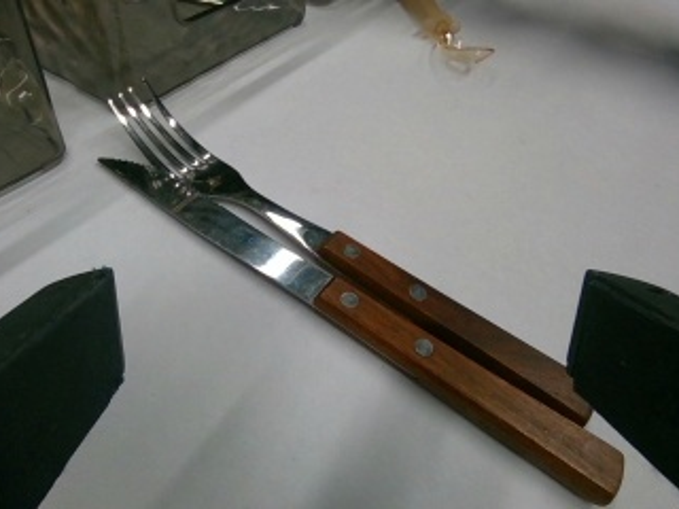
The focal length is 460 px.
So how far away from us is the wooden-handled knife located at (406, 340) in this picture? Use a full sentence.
The depth of the wooden-handled knife located at (406, 340) is 14.5 centimetres.
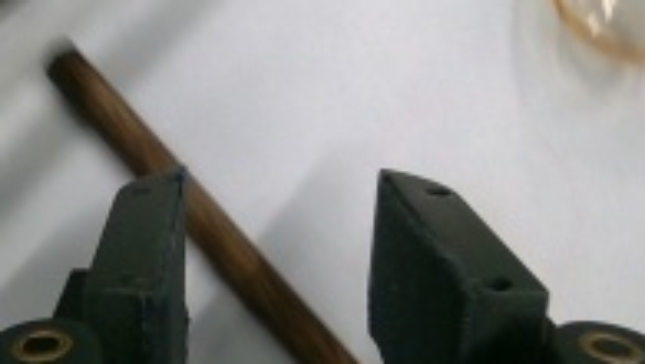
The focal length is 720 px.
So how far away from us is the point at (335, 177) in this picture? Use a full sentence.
The depth of the point at (335, 177) is 13.4 centimetres.
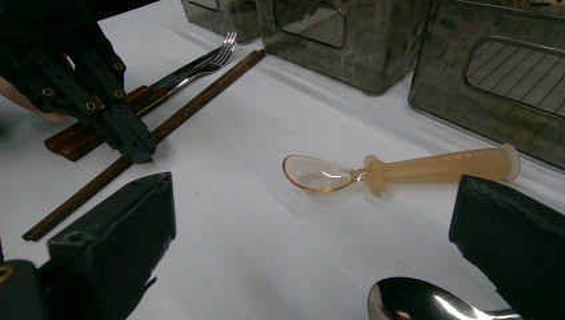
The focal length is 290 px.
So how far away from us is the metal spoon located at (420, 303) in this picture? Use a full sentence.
The depth of the metal spoon located at (420, 303) is 11.1 centimetres.
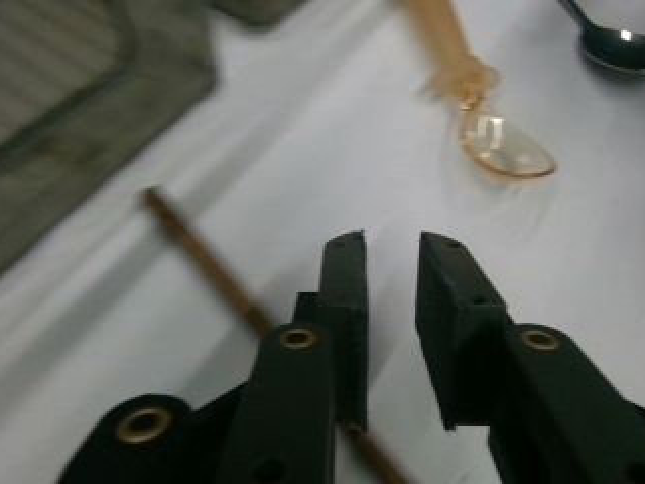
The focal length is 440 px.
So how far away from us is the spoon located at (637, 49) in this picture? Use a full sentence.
The depth of the spoon located at (637, 49) is 16.6 centimetres.
